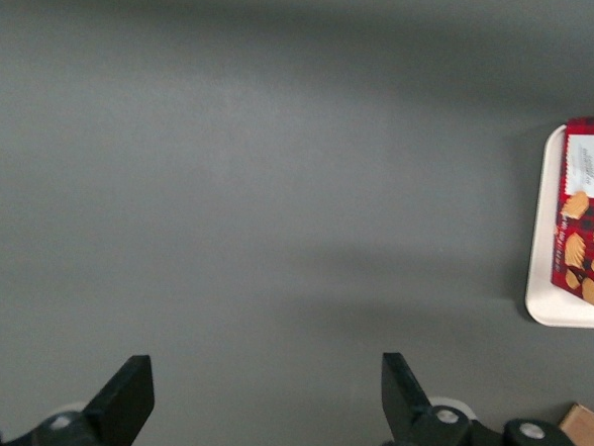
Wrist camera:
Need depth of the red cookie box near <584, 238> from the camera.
Roughly 470mm.
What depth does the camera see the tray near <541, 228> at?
Roughly 518mm.
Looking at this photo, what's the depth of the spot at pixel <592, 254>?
Roughly 458mm.
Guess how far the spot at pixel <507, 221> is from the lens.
Roughly 520mm.
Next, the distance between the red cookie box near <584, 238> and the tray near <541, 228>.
Roughly 54mm.
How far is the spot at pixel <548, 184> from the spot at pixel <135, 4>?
Roughly 580mm.
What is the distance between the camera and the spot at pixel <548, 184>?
Roughly 512mm.
